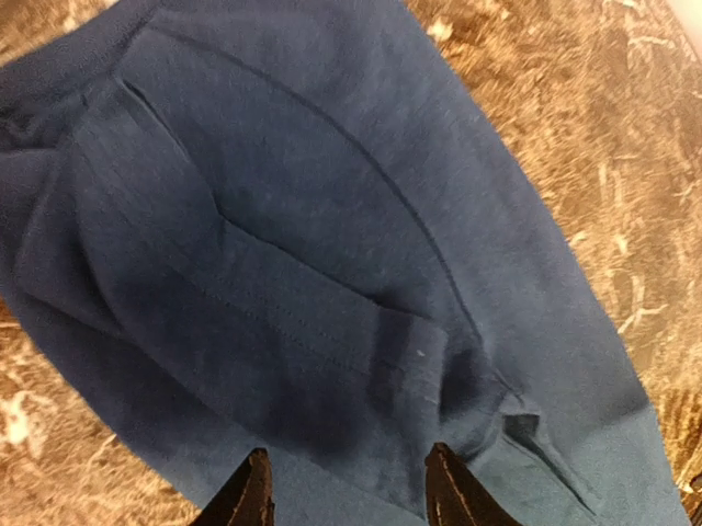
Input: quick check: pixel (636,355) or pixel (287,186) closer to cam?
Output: Pixel (287,186).
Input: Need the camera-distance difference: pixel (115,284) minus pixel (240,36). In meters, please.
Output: Roughly -0.026 meters.
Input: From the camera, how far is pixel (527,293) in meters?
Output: Roughly 0.142 meters.
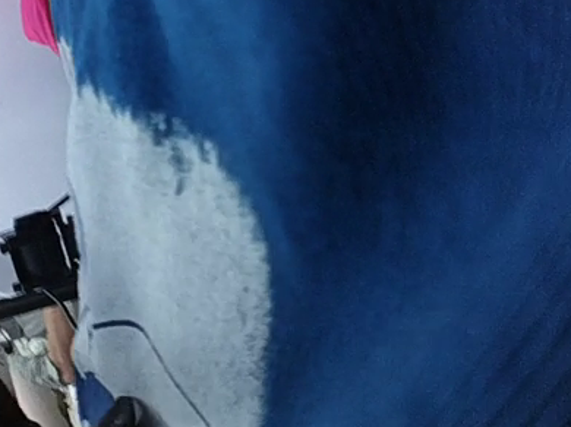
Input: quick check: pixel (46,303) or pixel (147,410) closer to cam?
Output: Pixel (147,410).
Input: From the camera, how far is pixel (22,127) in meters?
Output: Roughly 0.658 meters.
